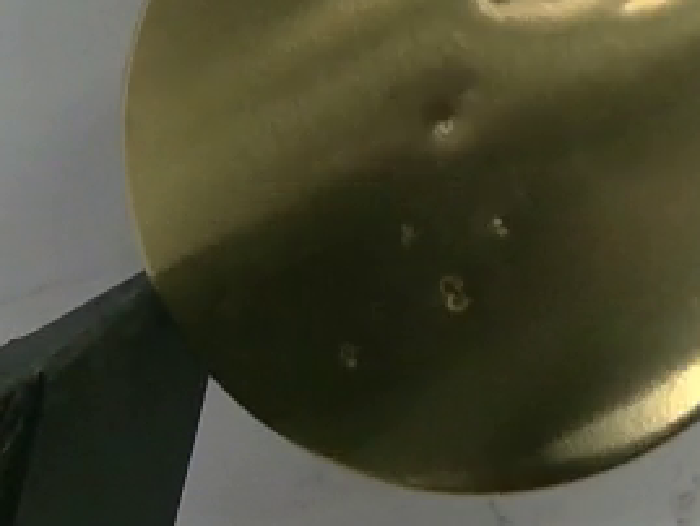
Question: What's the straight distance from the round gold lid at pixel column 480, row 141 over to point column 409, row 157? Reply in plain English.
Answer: They're about 0.3 inches apart.

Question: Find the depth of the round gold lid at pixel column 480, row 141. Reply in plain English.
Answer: It's roughly 4.3 inches from the lens.

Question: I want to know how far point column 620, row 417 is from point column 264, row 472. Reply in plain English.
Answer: 4.2 inches

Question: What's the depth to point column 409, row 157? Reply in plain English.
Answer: That's 4.4 inches.

